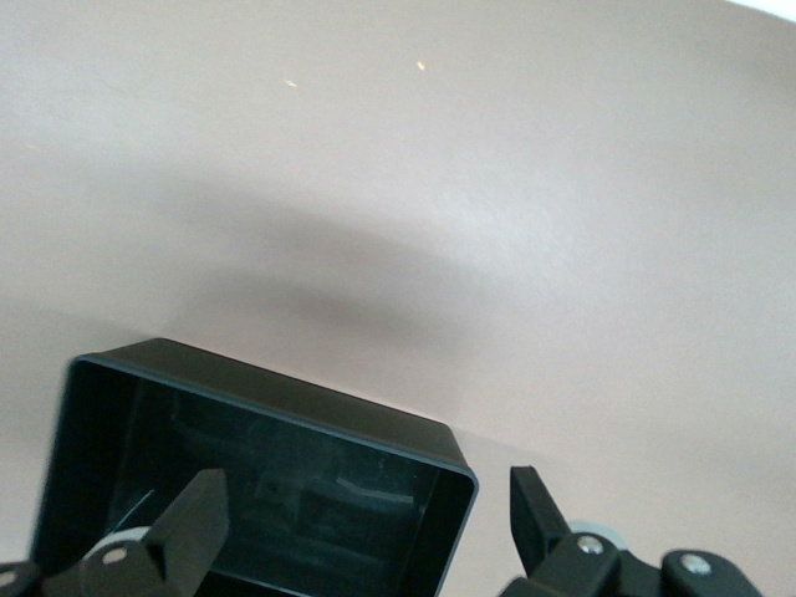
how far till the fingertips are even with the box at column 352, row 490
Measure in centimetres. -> 27.3 cm.
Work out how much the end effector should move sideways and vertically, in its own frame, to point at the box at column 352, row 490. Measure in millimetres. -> It's 32 mm left and 152 mm down.
